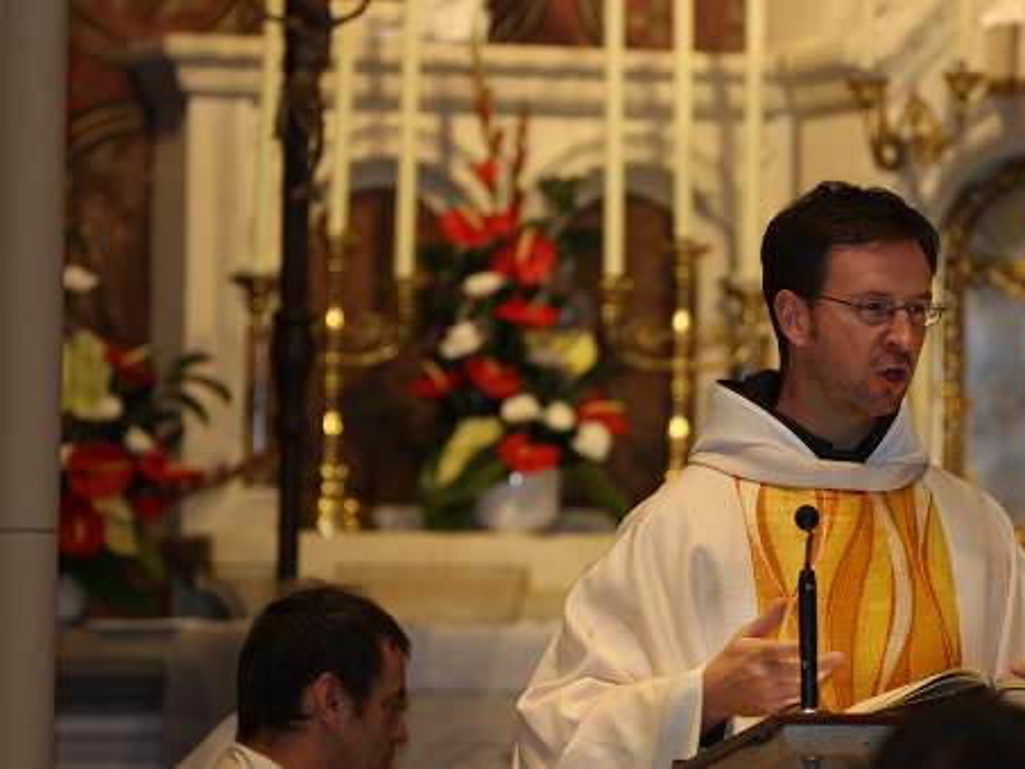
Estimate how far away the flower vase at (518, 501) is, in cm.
1768.7
